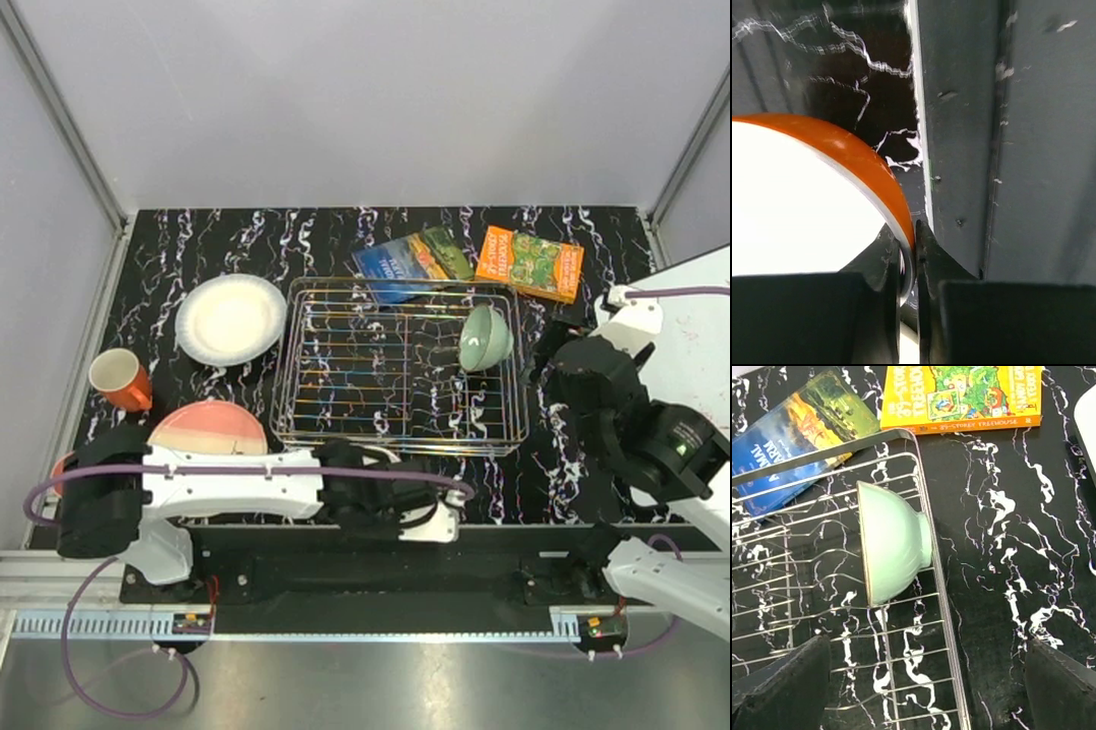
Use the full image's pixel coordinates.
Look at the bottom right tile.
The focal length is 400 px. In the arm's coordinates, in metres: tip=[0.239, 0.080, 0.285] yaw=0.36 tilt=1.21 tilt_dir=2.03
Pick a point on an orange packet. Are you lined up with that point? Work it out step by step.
Orange packet: at (960, 384)
Spot straight below the gripper: (996, 699)
Gap right in the picture ~ -0.015 m
Gap up in the picture ~ 0.377 m
Picture right, in the arm's axes = (cos(yaw), sin(yaw)) = (cos(0.36), sin(0.36)) = (0.936, 0.352)
Picture up, in the arm's axes = (-sin(yaw), cos(yaw)) = (-0.352, 0.936)
Move = gap right * picture right + gap up * picture up = -0.015 * (0.936, 0.352) + 0.377 * (-0.352, 0.936) = (-0.147, 0.348) m
Target = tip + move = (0.239, 0.080) + (-0.147, 0.348) = (0.092, 0.428) m
Length of the move = sqrt((-0.147)**2 + 0.348**2) = 0.378 m
Lined up (within 0.02 m)? 0.378 >= 0.02, so no
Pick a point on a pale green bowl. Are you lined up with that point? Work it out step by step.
Pale green bowl: at (894, 541)
Spot straight below the gripper: (996, 699)
Gap right in the picture ~ -0.067 m
Gap up in the picture ~ 0.126 m
Picture right, in the arm's axes = (cos(yaw), sin(yaw)) = (cos(0.36), sin(0.36)) = (0.936, 0.352)
Picture up, in the arm's axes = (-sin(yaw), cos(yaw)) = (-0.352, 0.936)
Move = gap right * picture right + gap up * picture up = -0.067 * (0.936, 0.352) + 0.126 * (-0.352, 0.936) = (-0.107, 0.094) m
Target = tip + move = (0.239, 0.080) + (-0.107, 0.094) = (0.132, 0.174) m
Length of the move = sqrt((-0.107)**2 + 0.094**2) = 0.142 m
Lined up (within 0.02 m)? 0.142 >= 0.02, so no
